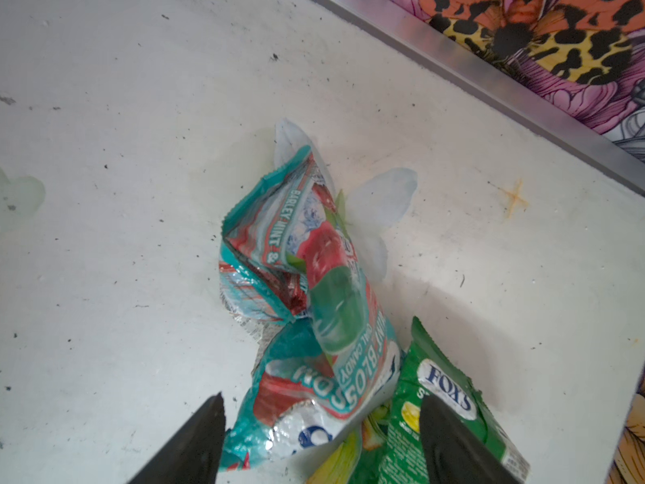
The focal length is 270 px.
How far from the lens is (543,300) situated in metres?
0.228

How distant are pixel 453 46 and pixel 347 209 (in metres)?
0.149

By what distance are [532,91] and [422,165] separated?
5.13 inches

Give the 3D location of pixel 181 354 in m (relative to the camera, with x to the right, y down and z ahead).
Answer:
(-0.089, 0.067, 0.168)

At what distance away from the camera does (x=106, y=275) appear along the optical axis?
0.159m

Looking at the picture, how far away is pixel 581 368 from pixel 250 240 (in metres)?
0.310

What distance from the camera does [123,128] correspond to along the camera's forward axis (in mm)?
160

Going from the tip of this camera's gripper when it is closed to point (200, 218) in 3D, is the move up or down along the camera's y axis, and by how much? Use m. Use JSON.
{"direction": "up", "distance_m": 0.068}

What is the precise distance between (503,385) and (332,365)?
19.9 centimetres

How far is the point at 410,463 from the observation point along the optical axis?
0.142 metres

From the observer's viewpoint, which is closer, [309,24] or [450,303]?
[309,24]

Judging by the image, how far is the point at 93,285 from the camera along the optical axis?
0.516 feet

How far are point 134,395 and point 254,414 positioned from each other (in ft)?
0.335

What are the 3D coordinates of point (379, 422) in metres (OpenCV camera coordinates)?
(0.039, 0.116, 0.180)

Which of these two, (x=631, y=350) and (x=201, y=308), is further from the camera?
(x=631, y=350)

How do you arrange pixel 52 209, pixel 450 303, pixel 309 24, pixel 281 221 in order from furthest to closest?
pixel 450 303
pixel 309 24
pixel 52 209
pixel 281 221

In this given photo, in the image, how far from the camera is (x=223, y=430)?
0.086 m

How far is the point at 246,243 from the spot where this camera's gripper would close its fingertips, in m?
0.068

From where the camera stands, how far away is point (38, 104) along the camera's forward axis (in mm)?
151

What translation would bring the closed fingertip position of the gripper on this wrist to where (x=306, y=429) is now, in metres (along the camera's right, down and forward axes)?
(-0.006, 0.018, 0.018)

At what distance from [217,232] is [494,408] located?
25.6cm

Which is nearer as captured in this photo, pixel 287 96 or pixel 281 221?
pixel 281 221

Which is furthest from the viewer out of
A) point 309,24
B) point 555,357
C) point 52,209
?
point 555,357

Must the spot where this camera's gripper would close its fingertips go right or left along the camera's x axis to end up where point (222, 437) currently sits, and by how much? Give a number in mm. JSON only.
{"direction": "left", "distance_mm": 31}

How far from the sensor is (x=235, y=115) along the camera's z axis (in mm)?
173

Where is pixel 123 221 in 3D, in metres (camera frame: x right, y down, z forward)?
(-0.117, -0.011, 0.161)

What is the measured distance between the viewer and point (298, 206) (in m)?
0.131
